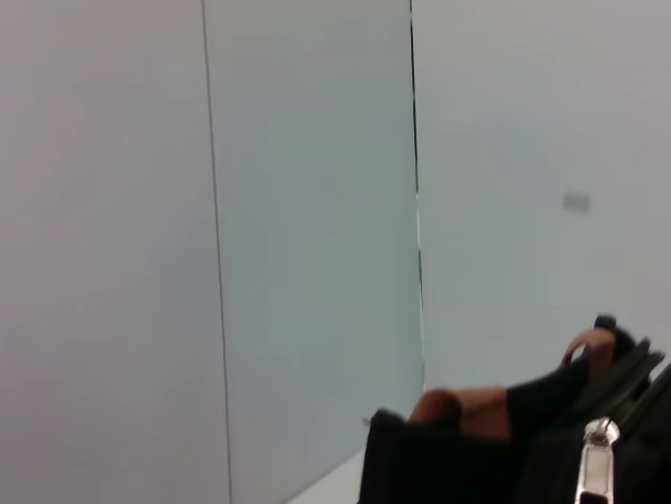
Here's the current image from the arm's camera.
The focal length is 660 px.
Of the point at (148, 62) and the point at (319, 485), the one nearer the lens is the point at (148, 62).
The point at (511, 226) is farther from the camera than the point at (322, 230) by 138 mm.
Along the depth axis, the point at (626, 208) lies beyond the point at (79, 99) by 329 mm.
